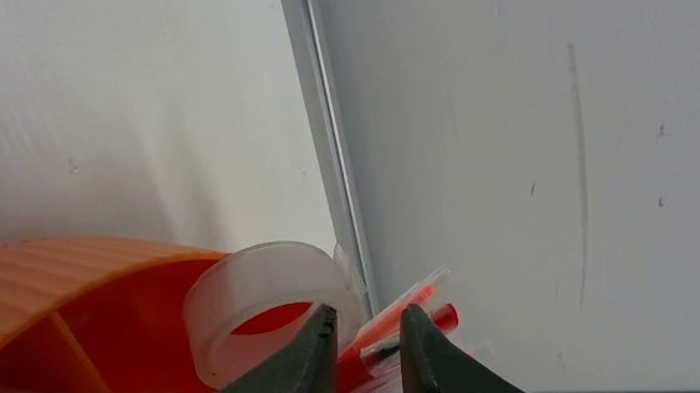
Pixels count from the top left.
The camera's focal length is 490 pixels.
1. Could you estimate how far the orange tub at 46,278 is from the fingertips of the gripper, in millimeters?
roughly 85 millimetres
